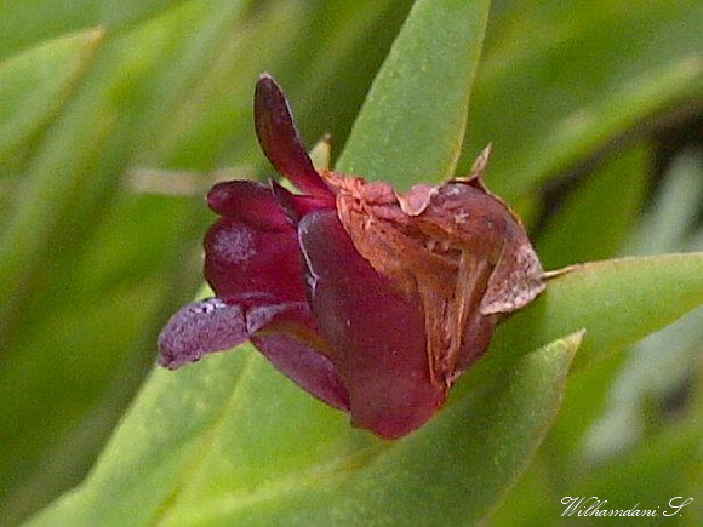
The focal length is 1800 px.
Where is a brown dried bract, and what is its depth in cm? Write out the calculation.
Location: (445, 257)
Endpoints: (333, 172), (498, 318)
Apparent size = sqrt((498 - 333)^2 + (318 - 172)^2) = 220 px
Real size: about 1.7 cm
Depth = focal length * real size / apparent size = 1800 * 1.7 / 220 = 13.9 cm
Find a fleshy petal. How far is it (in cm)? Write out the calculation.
Location: (369, 332)
Endpoints: (313, 213), (412, 429)
Apparent size = sqrt((412 - 313)^2 + (429 - 213)^2) = 238 px
Real size: about 1.8 cm
Depth = focal length * real size / apparent size = 1800 * 1.8 / 238 = 13.6 cm
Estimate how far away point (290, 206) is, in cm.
13.8
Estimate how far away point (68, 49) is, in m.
0.18
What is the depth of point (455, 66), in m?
0.15
